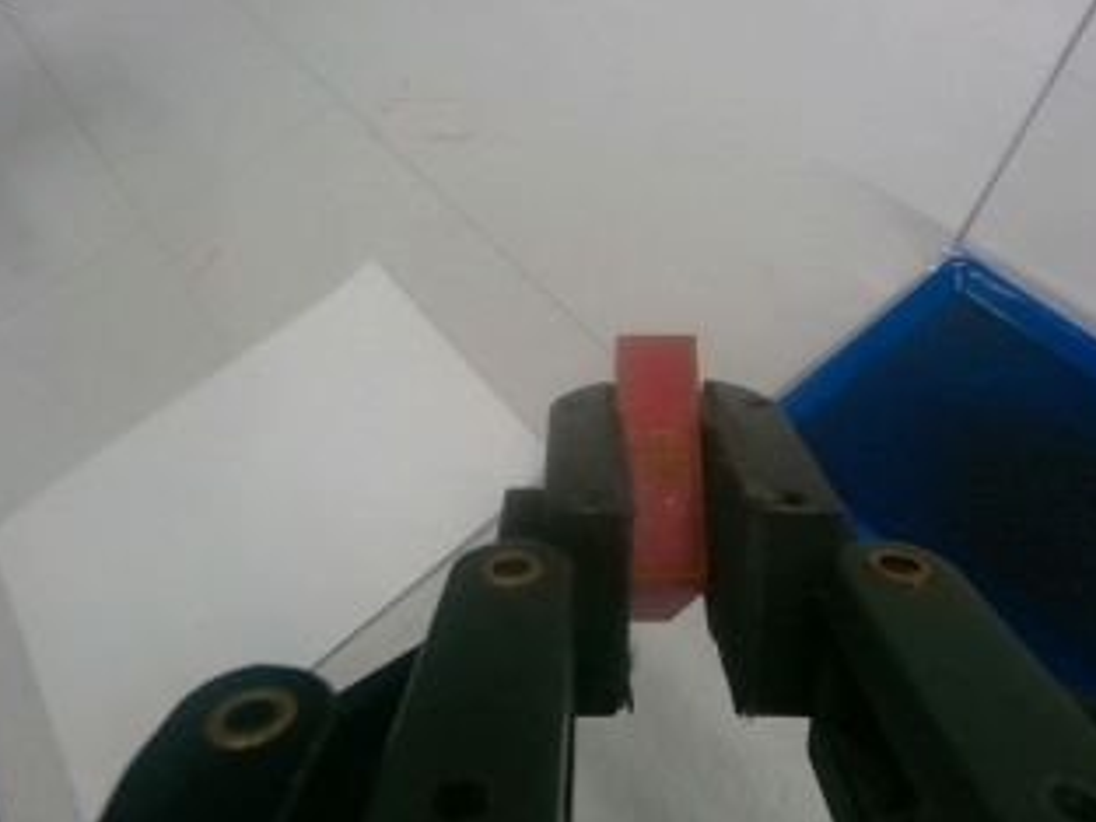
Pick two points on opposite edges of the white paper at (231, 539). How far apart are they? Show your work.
Real span ≈ 14.5 cm
Opposite edges: (40, 675), (472, 369)
Span in pixels = √((472 - 40)² + (675 - 369)²) = 529 px
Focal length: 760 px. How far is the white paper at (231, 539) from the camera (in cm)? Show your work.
Depth = focal length × real span / span in pixels = 760 × 14.5 / 529 = 20.8 cm
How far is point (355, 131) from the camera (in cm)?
30.3
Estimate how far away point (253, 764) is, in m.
0.052
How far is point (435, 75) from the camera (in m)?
0.312
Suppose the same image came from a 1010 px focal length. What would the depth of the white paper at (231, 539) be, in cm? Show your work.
Depth = focal length × real span / span in pixels = 1010 × 14.5 / 529 = 27.7 cm
